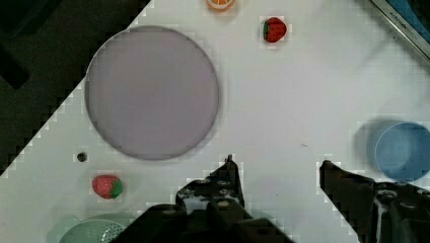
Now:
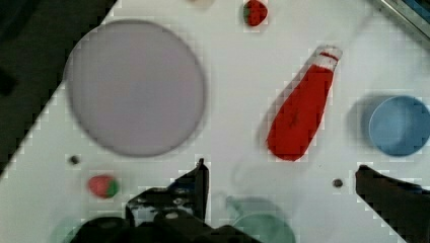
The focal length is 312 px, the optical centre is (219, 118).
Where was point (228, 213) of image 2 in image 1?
hidden
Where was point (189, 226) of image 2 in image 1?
on the gripper
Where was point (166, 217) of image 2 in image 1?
on the gripper
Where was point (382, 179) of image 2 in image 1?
on the gripper
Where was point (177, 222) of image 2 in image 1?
on the gripper
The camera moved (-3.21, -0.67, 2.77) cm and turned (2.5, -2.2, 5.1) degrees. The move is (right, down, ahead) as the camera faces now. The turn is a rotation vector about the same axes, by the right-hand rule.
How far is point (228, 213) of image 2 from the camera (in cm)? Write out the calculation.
Same point in image 1: hidden, so can't triangulate
Depth by eye ≈ 52.9 cm
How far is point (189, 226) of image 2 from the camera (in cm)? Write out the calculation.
Same point in image 1: it moves with the camera, so can't triangulate
Depth by eye ≈ 9.4 cm
